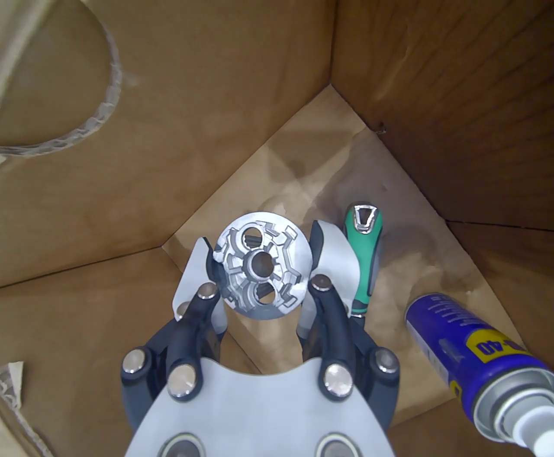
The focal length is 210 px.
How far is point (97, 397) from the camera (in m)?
0.103
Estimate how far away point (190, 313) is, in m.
0.080
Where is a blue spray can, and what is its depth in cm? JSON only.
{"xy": [468, 346], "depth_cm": 10.8}
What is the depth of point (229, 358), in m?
0.193
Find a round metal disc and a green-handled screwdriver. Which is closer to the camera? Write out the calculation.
Round metal disc: pixel (264, 270), depth ≈ 10.7 cm
Green-handled screwdriver: pixel (366, 259), depth ≈ 15.3 cm
Comparison: 10.7 < 15.3
Closer: round metal disc
